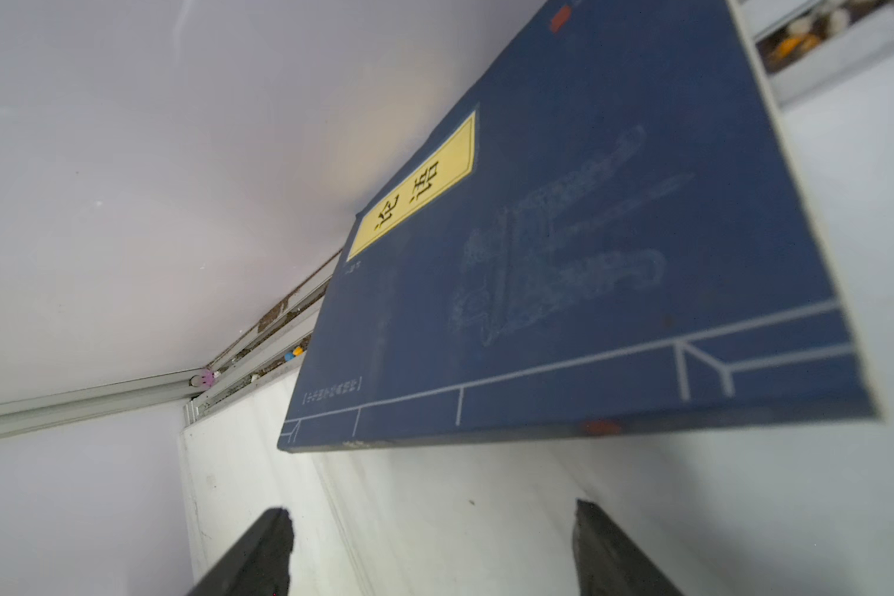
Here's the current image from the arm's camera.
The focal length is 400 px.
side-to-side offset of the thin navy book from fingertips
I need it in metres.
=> My estimate is 0.032 m right.
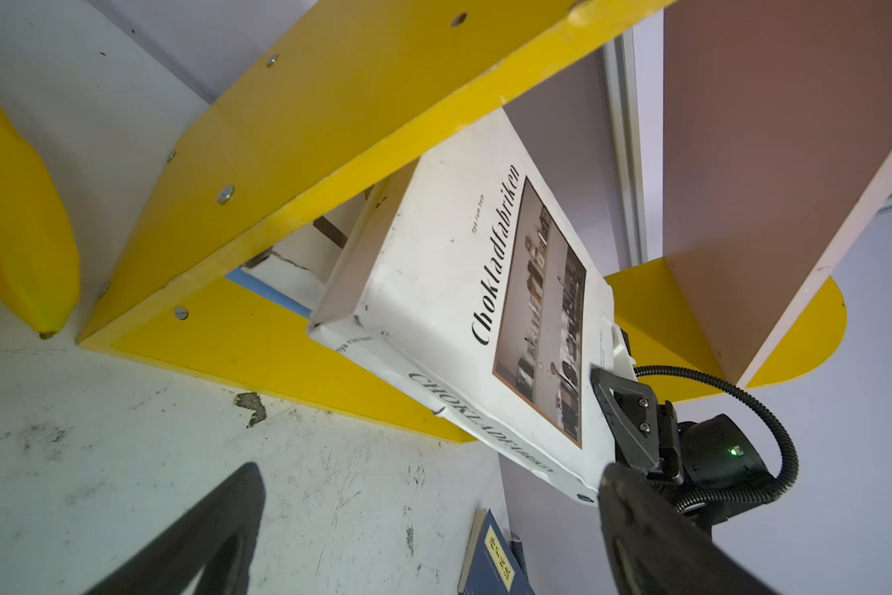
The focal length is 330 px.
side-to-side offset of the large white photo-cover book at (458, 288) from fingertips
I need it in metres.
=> My estimate is 0.009 m right.
